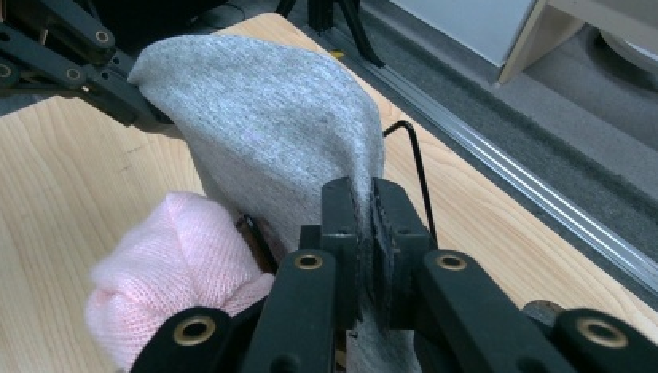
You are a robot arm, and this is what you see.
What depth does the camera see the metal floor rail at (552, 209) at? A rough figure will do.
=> By my estimate, the metal floor rail at (552, 209) is 102 cm from the camera.
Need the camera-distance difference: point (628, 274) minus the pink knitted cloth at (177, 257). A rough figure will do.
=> The distance from the camera to point (628, 274) minus the distance to the pink knitted cloth at (177, 257) comes out to 79 cm.
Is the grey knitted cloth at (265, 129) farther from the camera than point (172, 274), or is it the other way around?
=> In this photo, of the grey knitted cloth at (265, 129) and point (172, 274), the more distant one is the grey knitted cloth at (265, 129).
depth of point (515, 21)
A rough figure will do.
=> In camera coordinates, point (515, 21) has a depth of 115 cm.
